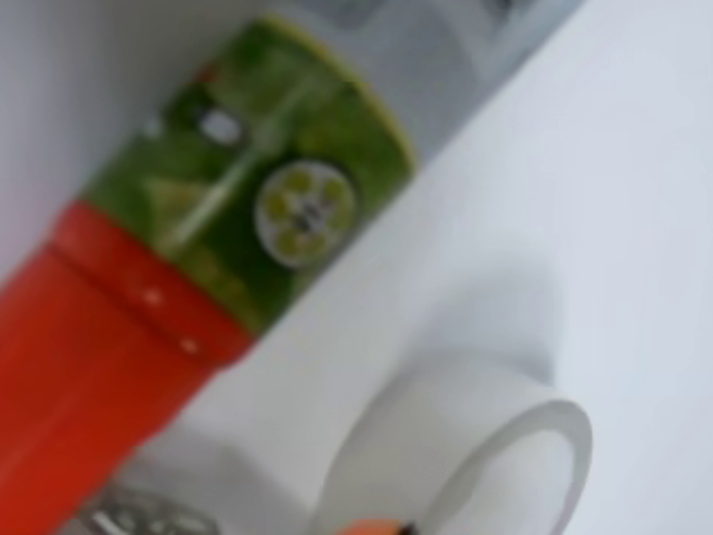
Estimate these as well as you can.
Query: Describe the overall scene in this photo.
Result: A blurry close-up shows a few objects on a plain white surface. A cylindrical item with a red end and a green label lies diagonally at the upper left, and a white ring-shaped roll sits near the bottom. Part of a metallic-looking object and a bit of orange also show at the bottom edge.
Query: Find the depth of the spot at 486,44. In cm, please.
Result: Looks like 7.1 cm.
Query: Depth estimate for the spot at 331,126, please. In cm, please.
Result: That's 6.7 cm.
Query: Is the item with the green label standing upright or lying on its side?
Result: It appears to be lying on its side.
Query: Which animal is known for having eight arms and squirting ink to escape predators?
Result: The octopus is known for that.
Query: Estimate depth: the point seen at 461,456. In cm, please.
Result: About 10.3 cm from the camera.
